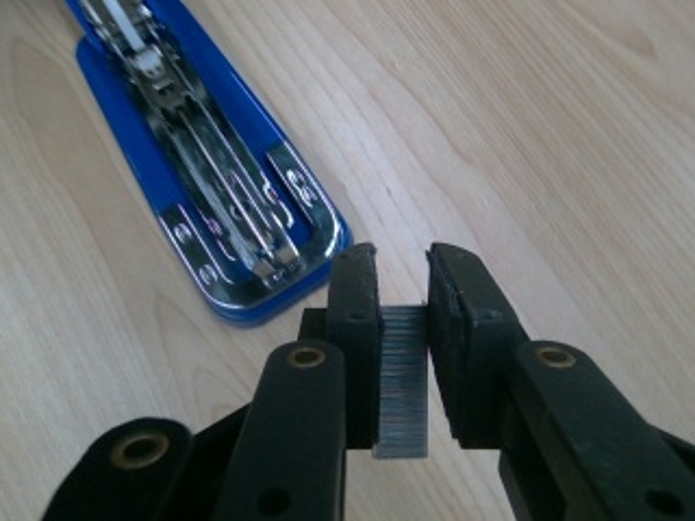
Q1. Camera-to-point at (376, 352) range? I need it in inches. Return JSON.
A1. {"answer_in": 3.1}

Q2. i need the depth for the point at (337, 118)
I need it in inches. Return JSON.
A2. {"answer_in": 7.5}

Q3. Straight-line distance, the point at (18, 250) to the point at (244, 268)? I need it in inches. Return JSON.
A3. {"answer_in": 3.6}

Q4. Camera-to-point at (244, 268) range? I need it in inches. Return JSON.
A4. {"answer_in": 6.5}

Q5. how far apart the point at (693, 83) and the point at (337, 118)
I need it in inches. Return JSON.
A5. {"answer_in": 5.9}

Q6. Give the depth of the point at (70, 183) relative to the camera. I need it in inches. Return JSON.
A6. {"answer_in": 7.4}

